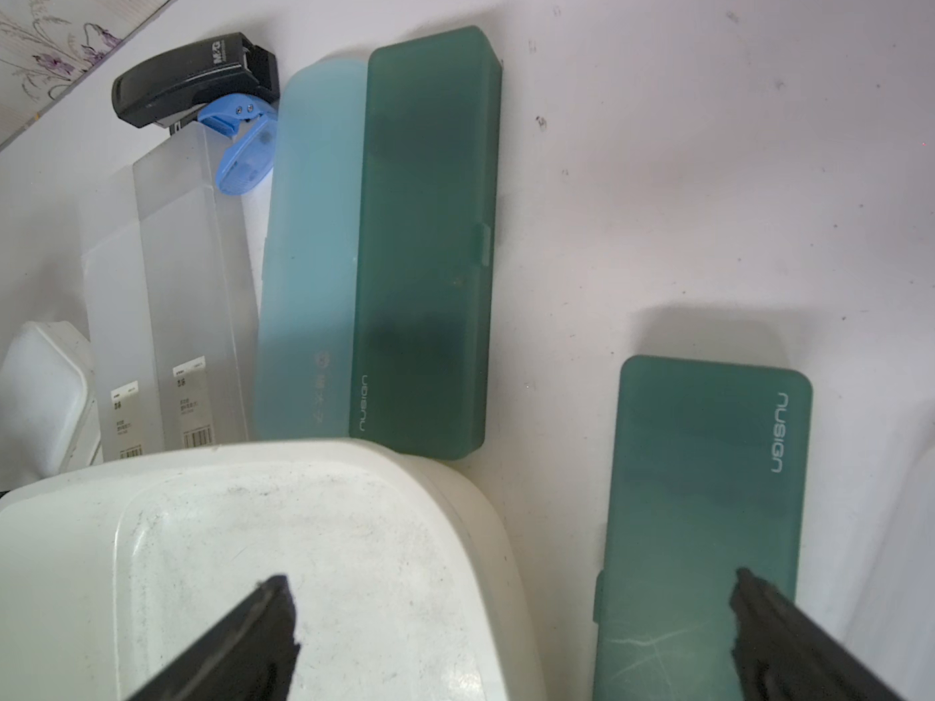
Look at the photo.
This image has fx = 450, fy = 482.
Q: From the tips of the fingers, how far forward along the approach axis is the dark green case at 700,503 (inches)? Answer in a sentence.
A: Along where the gripper points, the separation between its tips and the dark green case at 700,503 is 2.6 inches.
Q: Left or right of the claw is the dark green case at 700,503? Answer in a sentence.
A: Relative to my fingers, the dark green case at 700,503 is on my right.
